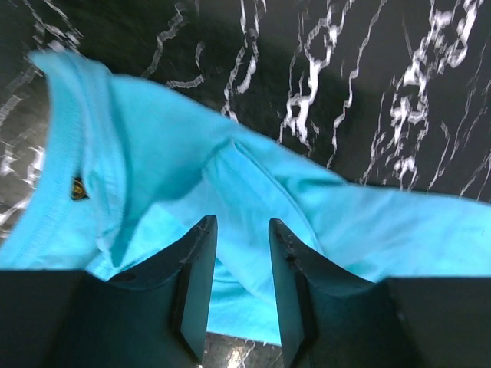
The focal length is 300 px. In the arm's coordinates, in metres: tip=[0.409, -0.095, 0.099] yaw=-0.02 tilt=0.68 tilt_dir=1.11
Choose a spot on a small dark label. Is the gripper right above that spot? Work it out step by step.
Small dark label: at (79, 193)
Going straight down, the gripper lands at: (211, 190)
Gap right in the image: about -0.087 m
Gap up in the image: about 0.000 m
Image right, in the arm's axes = (cos(yaw), sin(yaw)) = (cos(-0.02), sin(-0.02)) = (1.000, -0.020)
Image up, in the arm's axes = (-sin(yaw), cos(yaw)) = (0.020, 1.000)
Move = gap right * image right + gap up * image up = -0.087 * (1.000, -0.020) + 0.000 * (0.020, 1.000) = (-0.087, 0.002) m
Target = tip + move = (0.409, -0.095) + (-0.087, 0.002) = (0.322, -0.093) m
Distance to move = sqrt((-0.087)^2 + 0.002^2) = 0.087 m
Lined up (within 0.02 m)? 0.087 >= 0.02, so no
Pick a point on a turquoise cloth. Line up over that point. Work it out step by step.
Turquoise cloth: at (161, 161)
Going straight down, the gripper lands at: (211, 190)
Gap right in the image: about -0.032 m
Gap up in the image: about 0.019 m
Image right, in the arm's axes = (cos(yaw), sin(yaw)) = (cos(-0.02), sin(-0.02)) = (1.000, -0.020)
Image up, in the arm's axes = (-sin(yaw), cos(yaw)) = (0.020, 1.000)
Move = gap right * image right + gap up * image up = -0.032 * (1.000, -0.020) + 0.019 * (0.020, 1.000) = (-0.032, 0.020) m
Target = tip + move = (0.409, -0.095) + (-0.032, 0.020) = (0.377, -0.075) m
Distance to move = sqrt((-0.032)^2 + 0.020^2) = 0.038 m
Lined up before moving (within 0.02 m)? 0.038 >= 0.02, so no
